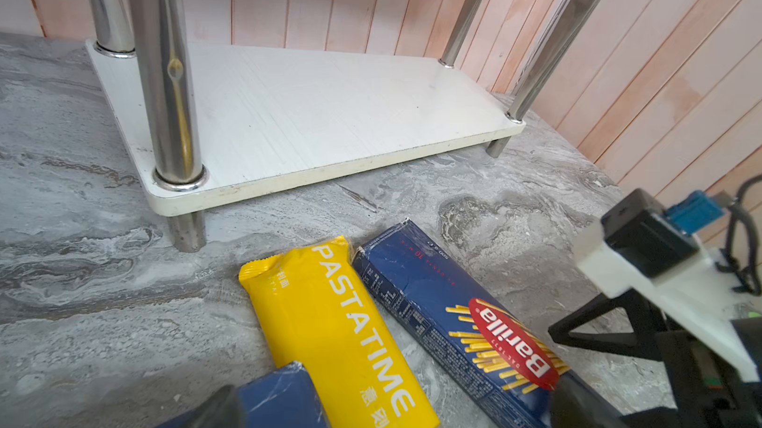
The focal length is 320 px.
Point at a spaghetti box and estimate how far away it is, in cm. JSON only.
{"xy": [503, 365], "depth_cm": 22.5}
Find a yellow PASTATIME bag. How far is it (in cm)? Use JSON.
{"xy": [321, 322], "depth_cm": 21.2}
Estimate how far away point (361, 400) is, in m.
0.19
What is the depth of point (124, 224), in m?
0.24
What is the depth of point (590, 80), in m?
0.74
